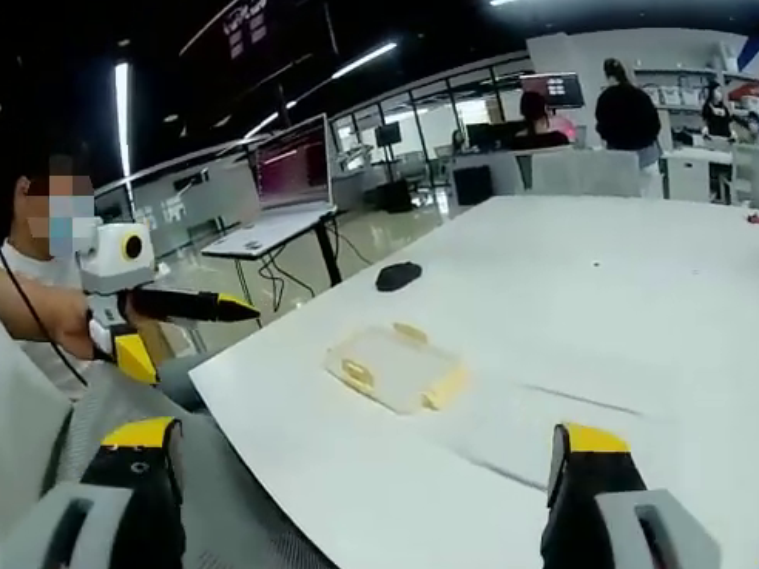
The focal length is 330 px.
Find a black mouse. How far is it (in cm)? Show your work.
Pixel: (395, 275)
Edges: (376, 283), (422, 268)
Span in the image = √((422 − 376)² + (283 − 268)²) = 48 px
Real span ≈ 10.0 cm
Distance = focal length × real span ÷ span in the image = 330 × 10.0 ÷ 48 = 68.8 cm
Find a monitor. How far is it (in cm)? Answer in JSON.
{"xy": [289, 165], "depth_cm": 86.6}
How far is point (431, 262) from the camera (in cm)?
71.6
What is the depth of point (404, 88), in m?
4.94
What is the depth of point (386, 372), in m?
0.39
